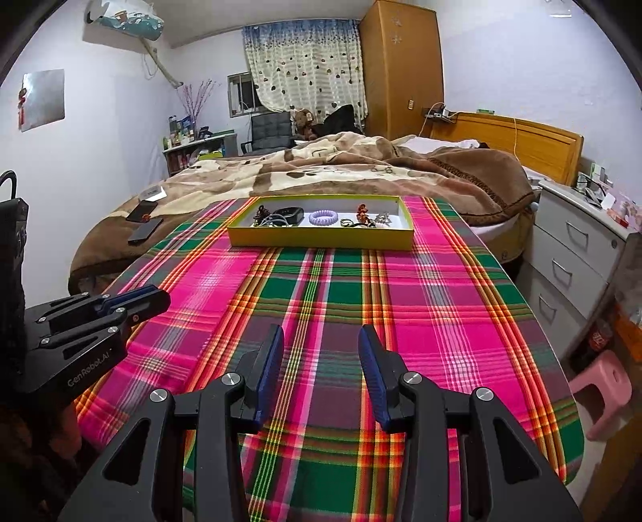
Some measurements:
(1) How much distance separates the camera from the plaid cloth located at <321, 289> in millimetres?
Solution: The plaid cloth located at <321, 289> sits 277 mm from the camera.
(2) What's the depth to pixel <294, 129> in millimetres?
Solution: Pixel <294, 129> has a depth from the camera of 2379 mm.
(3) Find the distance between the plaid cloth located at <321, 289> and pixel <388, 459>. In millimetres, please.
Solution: The plaid cloth located at <321, 289> and pixel <388, 459> sit about 191 mm from each other.
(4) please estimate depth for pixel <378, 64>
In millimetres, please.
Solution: The distance between the lens and pixel <378, 64> is 1608 mm.
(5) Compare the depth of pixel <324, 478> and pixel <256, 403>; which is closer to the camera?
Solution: Measured from the camera, the closer of pixel <324, 478> and pixel <256, 403> is pixel <256, 403>.
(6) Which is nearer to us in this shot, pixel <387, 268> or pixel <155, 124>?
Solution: Checking pixel <387, 268> against pixel <155, 124>, the one with less depth is pixel <387, 268>.
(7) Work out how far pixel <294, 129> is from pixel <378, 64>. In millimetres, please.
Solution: Pixel <378, 64> lies at a distance from pixel <294, 129> of about 1162 mm.
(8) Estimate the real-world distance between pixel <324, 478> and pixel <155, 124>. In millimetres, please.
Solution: distance from pixel <324, 478> to pixel <155, 124> is roughly 2871 mm
